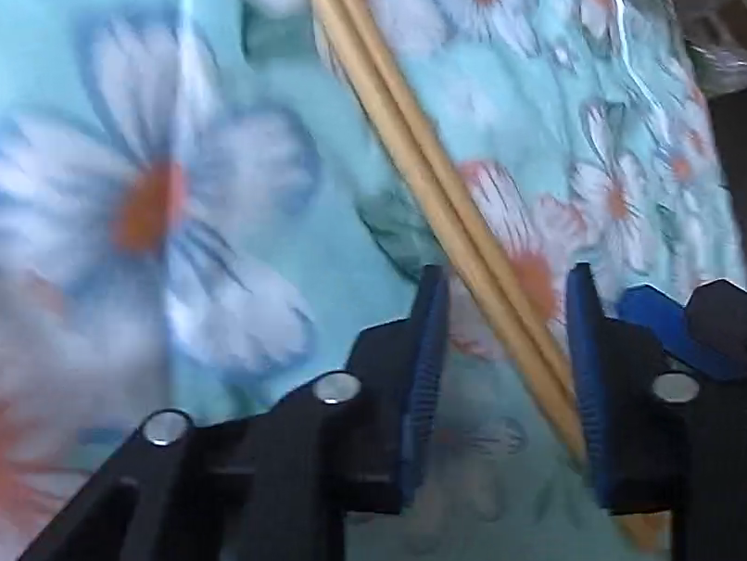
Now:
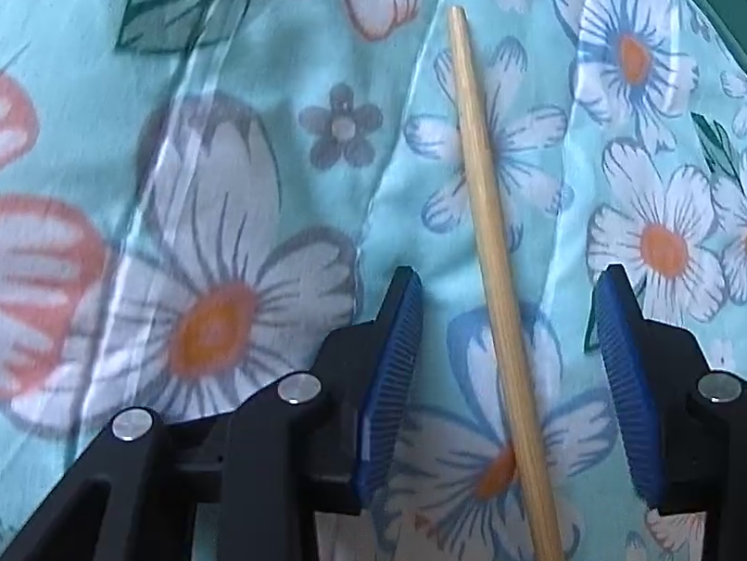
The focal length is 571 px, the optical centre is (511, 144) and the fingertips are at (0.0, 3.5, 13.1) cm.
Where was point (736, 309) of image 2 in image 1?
[475, 50]
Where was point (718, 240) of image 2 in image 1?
out of view
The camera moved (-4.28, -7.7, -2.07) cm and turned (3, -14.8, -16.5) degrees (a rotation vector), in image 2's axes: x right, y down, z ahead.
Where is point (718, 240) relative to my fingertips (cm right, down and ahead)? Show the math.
In image 1: out of view, so can't triangulate
Depth: about 19.3 cm
Right of the camera: about 7.4 cm
Down from the camera: about 3.5 cm
From the fingertips = (right, down, depth) - fingertips = (7.4, 3.5, 19.3) - (0.0, 3.5, 13.1) = (7.4, 0.0, 6.2) cm
Between the fingers? no
